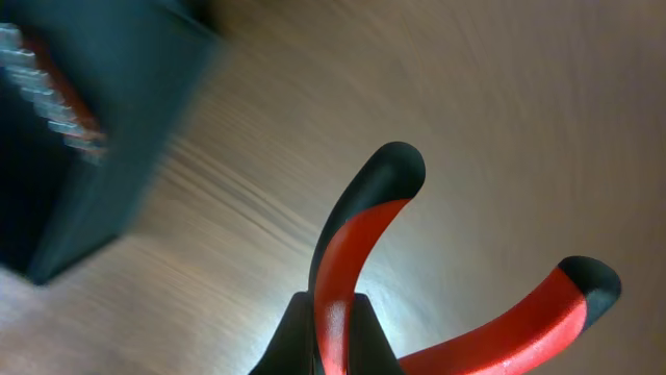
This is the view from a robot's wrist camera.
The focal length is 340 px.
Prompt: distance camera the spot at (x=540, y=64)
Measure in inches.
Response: Around 9.6in.

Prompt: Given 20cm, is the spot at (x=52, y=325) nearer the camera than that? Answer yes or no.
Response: No.

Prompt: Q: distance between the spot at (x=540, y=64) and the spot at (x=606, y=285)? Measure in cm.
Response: Around 21.9cm.

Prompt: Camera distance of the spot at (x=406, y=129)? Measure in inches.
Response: Around 10.1in.

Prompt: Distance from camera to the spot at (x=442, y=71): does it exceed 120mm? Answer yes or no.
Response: Yes.

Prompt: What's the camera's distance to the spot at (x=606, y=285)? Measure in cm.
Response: Around 7.9cm.

